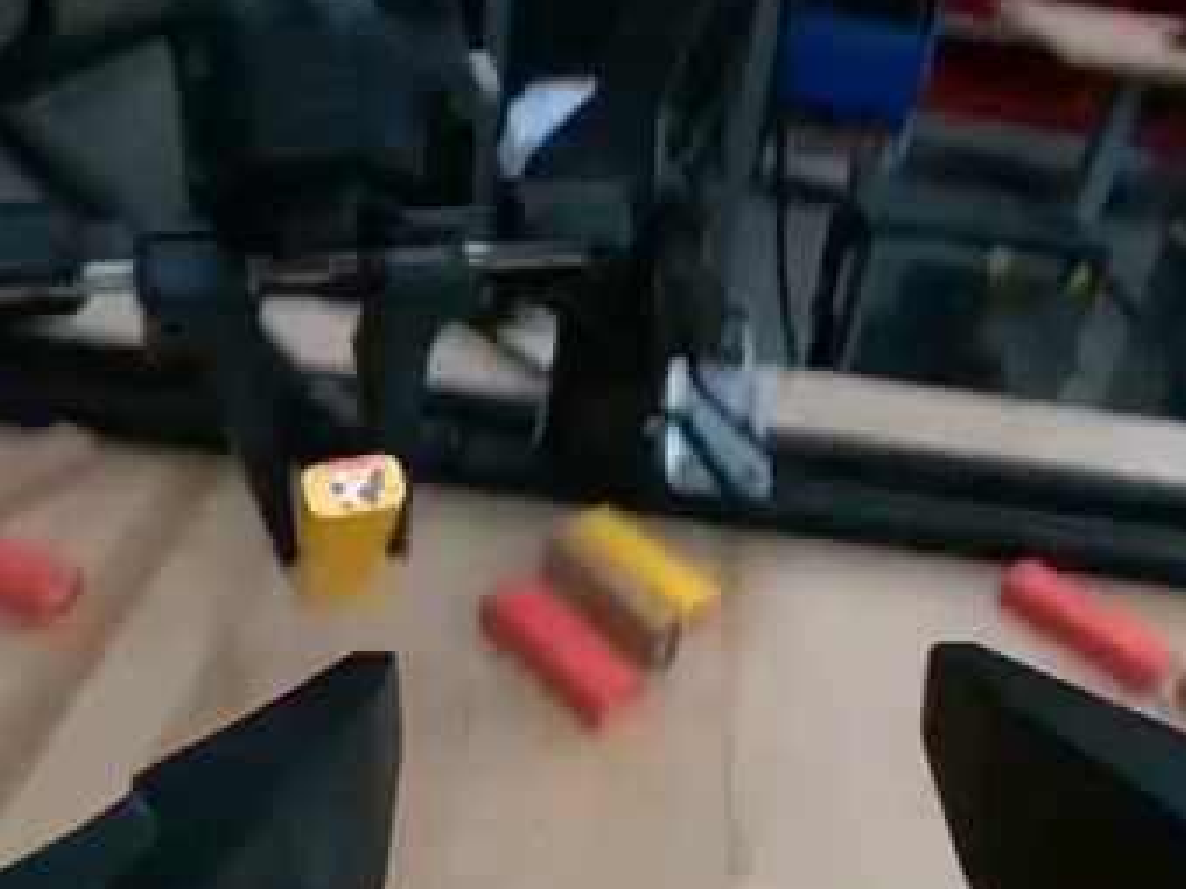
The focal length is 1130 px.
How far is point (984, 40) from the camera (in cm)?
360.8
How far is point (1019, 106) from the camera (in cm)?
369.8
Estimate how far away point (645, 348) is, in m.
0.503
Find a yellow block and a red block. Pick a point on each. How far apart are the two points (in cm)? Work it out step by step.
Yellow block: at (355, 484), depth ~ 28.3 cm
Red block: at (533, 621), depth ~ 44.3 cm
Offset across the image ~ 6.5 cm
Depth offset = 44.3 - 28.3 = 16.0 cm
Distance = sqrt(offset across the image**2 + depth offset**2) = sqrt(6.5**2 + 16.0**2) = 17.3 cm
